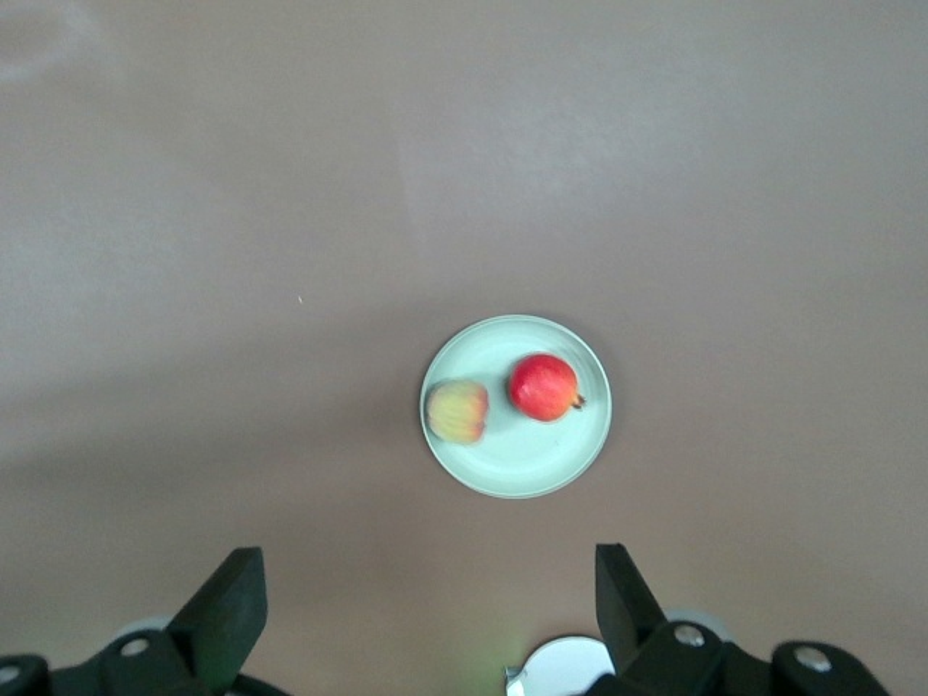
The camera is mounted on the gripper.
Tell me how wide the red fruit located at x=543, y=383 is. In inches, please. Reply in plain English. -> The true width of the red fruit located at x=543, y=383 is 3.0 inches.
How far apart are the green plate located at x=527, y=457 and the red fruit located at x=543, y=383 in real space, point to point in inches? Reply in plain English. -> The direct distance between the green plate located at x=527, y=457 and the red fruit located at x=543, y=383 works out to 5.1 inches.
Judging by the image, how wide do you think the yellowish fruit located at x=458, y=402 is in inches? Reply in plain English. -> A grasp on the yellowish fruit located at x=458, y=402 requires a jaw opening of about 2.6 inches.
Give me the depth of the red fruit located at x=543, y=383. In inches, please. Reply in plain English. -> The red fruit located at x=543, y=383 sits 23.9 inches from the camera.
